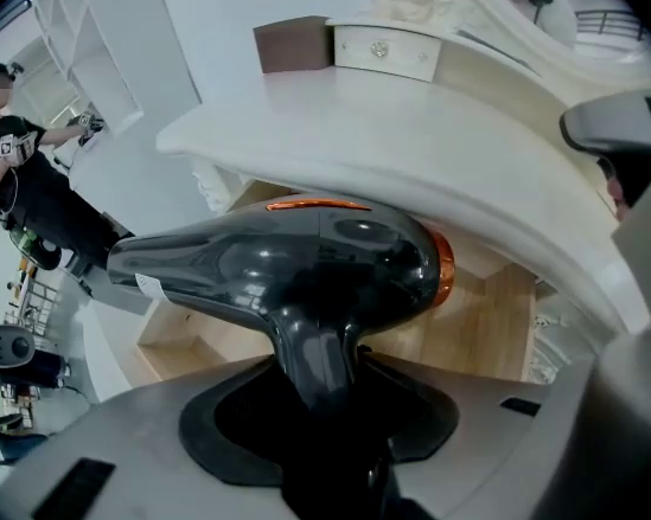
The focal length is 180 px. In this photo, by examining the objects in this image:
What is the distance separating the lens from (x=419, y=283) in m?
0.081

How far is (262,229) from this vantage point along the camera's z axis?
0.231 ft

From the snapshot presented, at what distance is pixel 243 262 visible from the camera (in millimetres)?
68

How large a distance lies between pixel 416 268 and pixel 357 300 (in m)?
0.032

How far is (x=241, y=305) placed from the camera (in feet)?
0.233

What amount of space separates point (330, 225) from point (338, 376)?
2.59 inches

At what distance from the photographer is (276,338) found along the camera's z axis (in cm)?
7.4

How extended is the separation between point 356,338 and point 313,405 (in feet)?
0.124

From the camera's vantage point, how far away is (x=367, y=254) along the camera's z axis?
7.2 centimetres

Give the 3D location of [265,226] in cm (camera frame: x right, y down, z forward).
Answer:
(-2.5, -1.4, 7.1)

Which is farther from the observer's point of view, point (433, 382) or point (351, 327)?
point (351, 327)

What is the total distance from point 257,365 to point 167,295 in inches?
2.30

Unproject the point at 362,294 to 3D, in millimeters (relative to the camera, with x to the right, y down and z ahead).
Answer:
(16, 15, 76)

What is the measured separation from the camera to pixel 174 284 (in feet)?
0.226

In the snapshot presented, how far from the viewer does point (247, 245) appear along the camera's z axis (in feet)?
0.224

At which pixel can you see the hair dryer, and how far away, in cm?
(286, 265), 6.8 cm

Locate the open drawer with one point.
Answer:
(471, 319)
